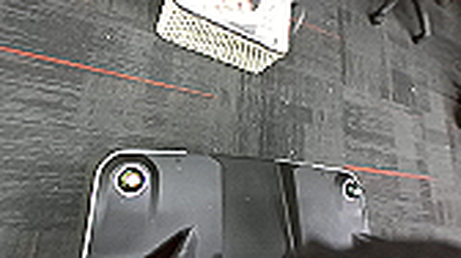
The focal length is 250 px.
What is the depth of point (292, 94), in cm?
99.8
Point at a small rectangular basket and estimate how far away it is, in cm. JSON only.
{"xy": [185, 28], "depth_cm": 72.6}
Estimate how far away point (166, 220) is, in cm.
43.9
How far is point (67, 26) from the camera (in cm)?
67.0
